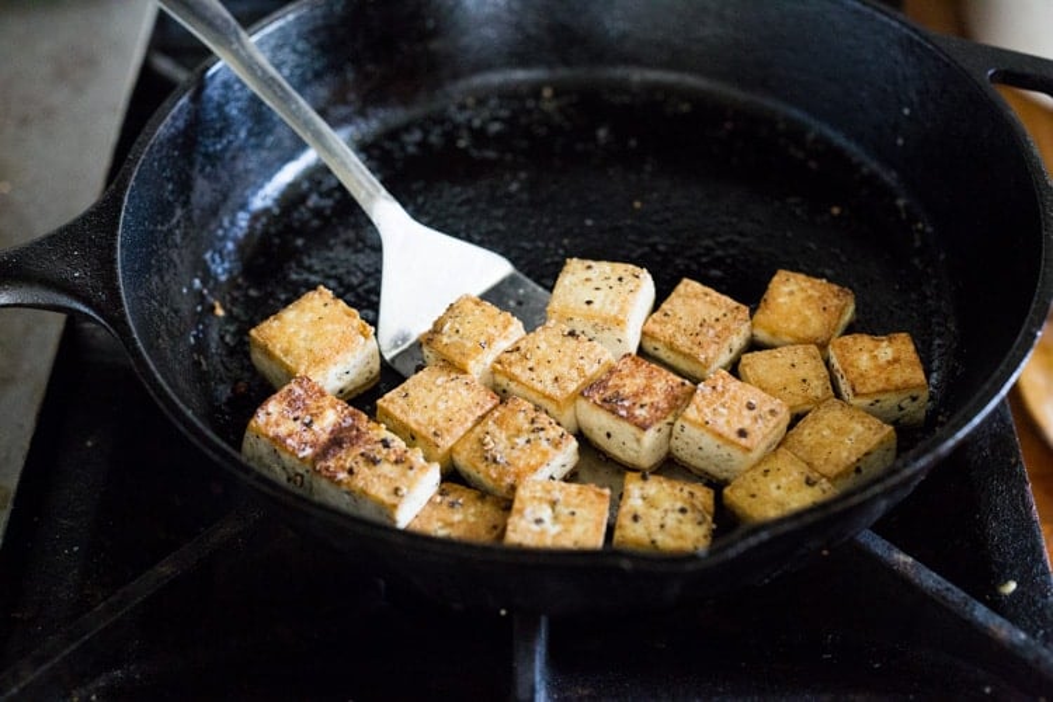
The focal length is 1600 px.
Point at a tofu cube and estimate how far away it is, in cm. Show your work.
Location: (318, 346)
Opposite edges: (249, 332), (379, 357)
Apparent size = √((379 − 249)² + (357 − 332)²) = 132 px
Real size ≈ 3.8 cm
Depth = focal length × real size ÷ apparent size = 1600 × 3.8 ÷ 132 = 46.1 cm
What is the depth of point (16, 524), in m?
0.46
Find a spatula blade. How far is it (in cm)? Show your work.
Location: (499, 296)
Opposite edges: (391, 364), (544, 288)
Apparent size = √((544 − 391)² + (364 − 288)²) = 171 px
Real size ≈ 5.2 cm
Depth = focal length × real size ÷ apparent size = 1600 × 5.2 ÷ 171 = 48.7 cm
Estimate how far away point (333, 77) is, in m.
0.55
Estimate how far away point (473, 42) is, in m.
0.56
